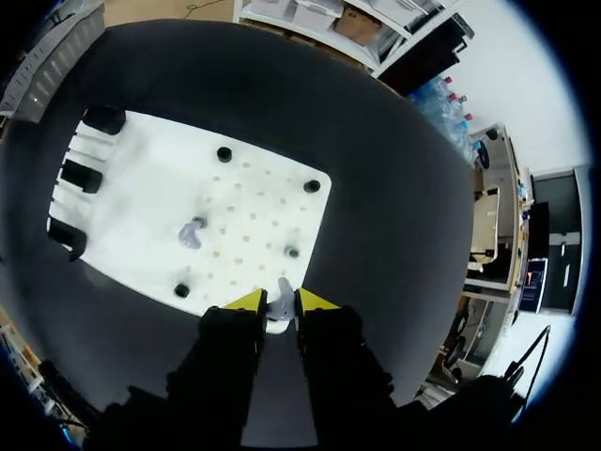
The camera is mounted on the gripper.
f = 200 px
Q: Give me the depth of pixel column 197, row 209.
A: 15.1 cm.
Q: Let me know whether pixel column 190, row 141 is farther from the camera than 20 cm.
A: No.
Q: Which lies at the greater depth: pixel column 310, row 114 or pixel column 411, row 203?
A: Pixel column 411, row 203.
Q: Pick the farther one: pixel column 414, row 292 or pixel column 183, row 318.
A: Pixel column 414, row 292.
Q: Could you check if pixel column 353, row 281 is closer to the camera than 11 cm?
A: No.
